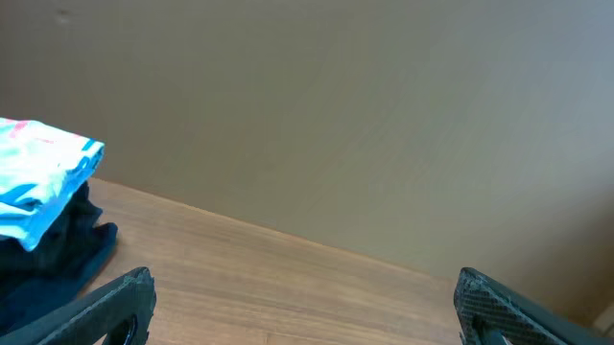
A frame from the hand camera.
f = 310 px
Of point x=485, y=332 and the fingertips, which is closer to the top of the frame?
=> The fingertips are closer to the top edge than point x=485, y=332.
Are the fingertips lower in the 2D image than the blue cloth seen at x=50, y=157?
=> Yes.
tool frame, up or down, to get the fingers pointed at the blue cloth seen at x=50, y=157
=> Move the gripper down.
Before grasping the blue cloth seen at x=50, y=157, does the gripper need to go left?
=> yes
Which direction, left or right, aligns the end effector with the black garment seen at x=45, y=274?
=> Looks like left.
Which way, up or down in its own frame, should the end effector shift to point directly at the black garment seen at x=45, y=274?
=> You'd move down.
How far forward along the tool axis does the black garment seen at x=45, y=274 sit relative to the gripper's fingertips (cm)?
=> 16.3 cm along the approach axis.
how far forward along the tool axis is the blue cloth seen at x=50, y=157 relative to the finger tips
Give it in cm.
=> Approx. 23.5 cm.
